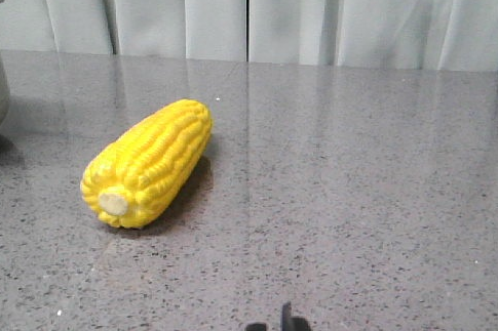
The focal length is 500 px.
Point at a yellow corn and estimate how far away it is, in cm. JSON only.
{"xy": [131, 181], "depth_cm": 28.2}
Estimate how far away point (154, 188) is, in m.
0.288
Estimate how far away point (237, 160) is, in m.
0.408
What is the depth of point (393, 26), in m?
0.693
